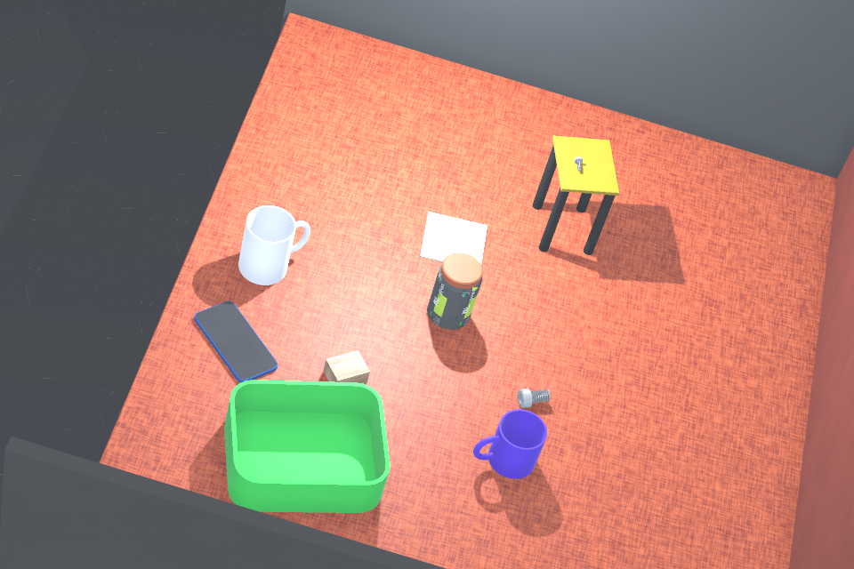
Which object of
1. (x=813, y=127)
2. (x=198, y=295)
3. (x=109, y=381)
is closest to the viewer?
(x=198, y=295)

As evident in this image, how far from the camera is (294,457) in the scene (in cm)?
307.9

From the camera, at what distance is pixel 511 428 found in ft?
10.356

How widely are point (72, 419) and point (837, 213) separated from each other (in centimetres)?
161.4

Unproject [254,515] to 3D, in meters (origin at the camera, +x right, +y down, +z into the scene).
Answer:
(-0.196, 0.263, 2.290)

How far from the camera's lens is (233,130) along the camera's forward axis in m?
4.752

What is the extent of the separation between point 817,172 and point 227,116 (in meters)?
1.611

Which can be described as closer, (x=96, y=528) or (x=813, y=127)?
(x=96, y=528)

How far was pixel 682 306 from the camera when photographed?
11.285 ft

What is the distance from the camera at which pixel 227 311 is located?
3.230 meters

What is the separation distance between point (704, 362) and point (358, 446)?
63.6 centimetres

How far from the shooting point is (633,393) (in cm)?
329.5

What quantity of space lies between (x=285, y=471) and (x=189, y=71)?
78.47 inches

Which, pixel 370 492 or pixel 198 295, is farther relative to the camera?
pixel 198 295

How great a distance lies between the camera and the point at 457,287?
3222 mm

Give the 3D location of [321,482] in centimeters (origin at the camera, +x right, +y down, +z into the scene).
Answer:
(-15.6, 29.3, 297.1)

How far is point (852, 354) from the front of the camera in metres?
3.139
